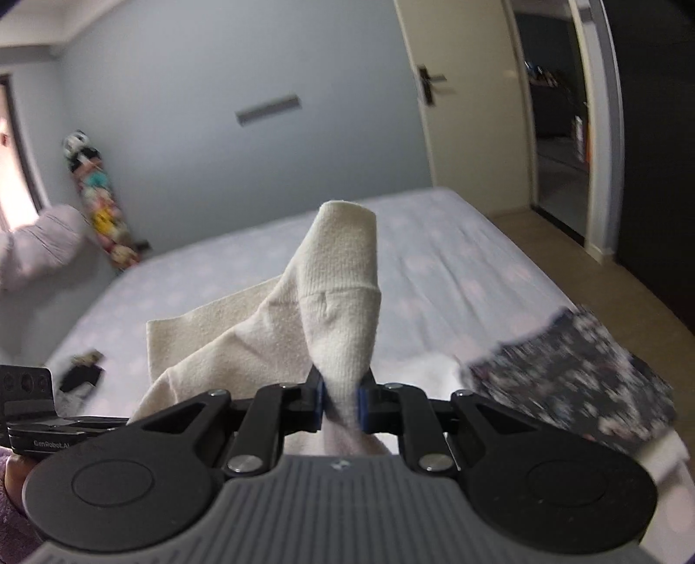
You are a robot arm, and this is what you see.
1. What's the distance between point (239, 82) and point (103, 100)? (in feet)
3.7 feet.
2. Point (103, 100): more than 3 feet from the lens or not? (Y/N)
Y.
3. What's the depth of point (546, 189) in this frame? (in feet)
7.7 feet.
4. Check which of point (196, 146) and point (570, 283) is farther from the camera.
Point (196, 146).
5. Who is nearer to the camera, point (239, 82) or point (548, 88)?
Point (239, 82).
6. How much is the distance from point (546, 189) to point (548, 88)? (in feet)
7.0 feet.
